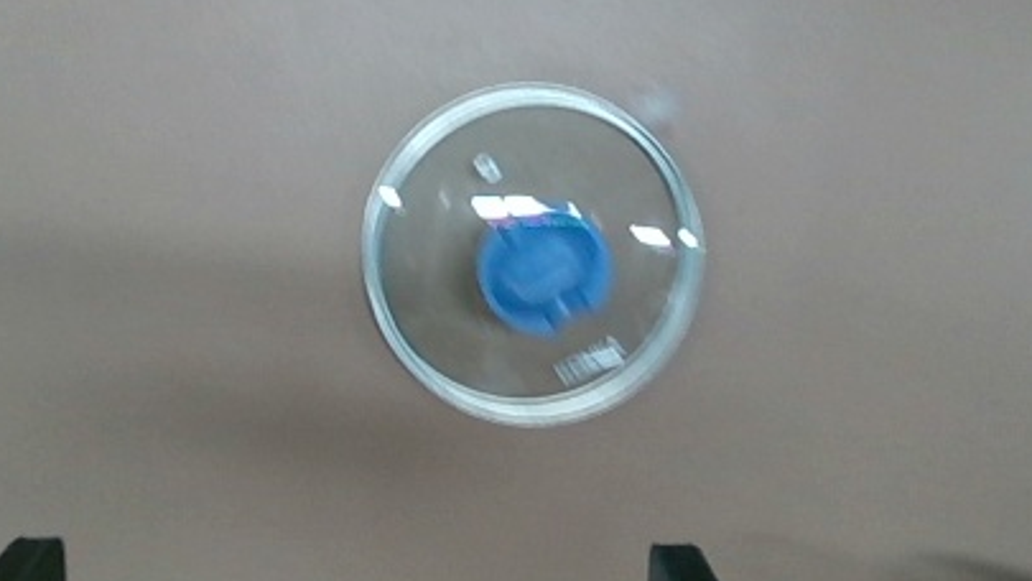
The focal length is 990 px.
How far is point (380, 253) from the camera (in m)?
0.505
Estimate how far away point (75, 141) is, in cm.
49.5
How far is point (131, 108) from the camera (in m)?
0.495
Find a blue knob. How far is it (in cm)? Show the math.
Location: (544, 266)
Edges: (481, 285), (610, 264)
Span in pixels = sqrt((610 - 481)**2 + (285 - 264)**2) = 131 px
Real span ~ 6.0 cm
Distance = focal length * real span / span in pixels = 990 * 6.0 / 131 = 45.3 cm
